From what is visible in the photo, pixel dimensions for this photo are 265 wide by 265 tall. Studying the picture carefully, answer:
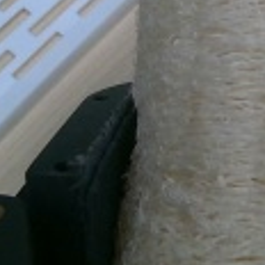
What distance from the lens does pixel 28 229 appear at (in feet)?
0.22

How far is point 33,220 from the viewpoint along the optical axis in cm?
7.3

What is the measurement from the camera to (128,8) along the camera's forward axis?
0.19m

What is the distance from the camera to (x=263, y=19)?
0.180 ft

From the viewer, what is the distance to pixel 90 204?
0.231 feet

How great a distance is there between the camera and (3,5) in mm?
197

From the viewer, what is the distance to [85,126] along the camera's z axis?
0.08 meters

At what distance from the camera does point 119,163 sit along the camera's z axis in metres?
0.08

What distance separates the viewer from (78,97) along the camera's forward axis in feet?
0.58
